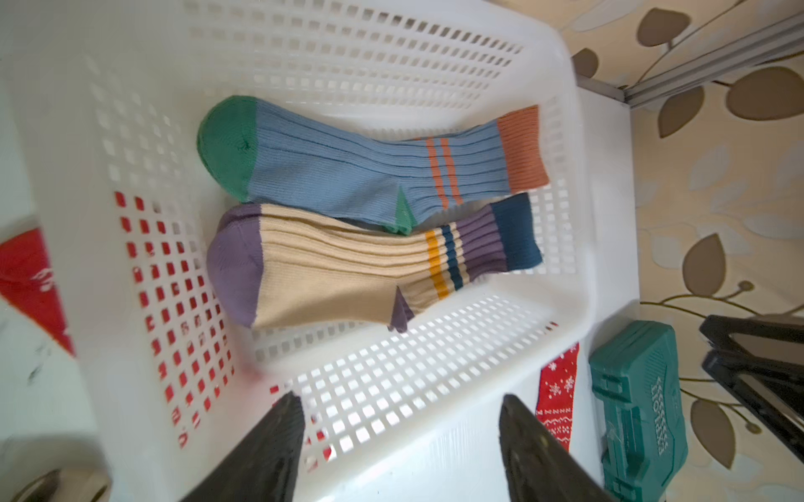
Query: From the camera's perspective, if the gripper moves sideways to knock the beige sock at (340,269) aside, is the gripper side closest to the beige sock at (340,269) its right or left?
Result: left
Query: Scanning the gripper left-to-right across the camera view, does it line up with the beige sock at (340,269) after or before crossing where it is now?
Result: before
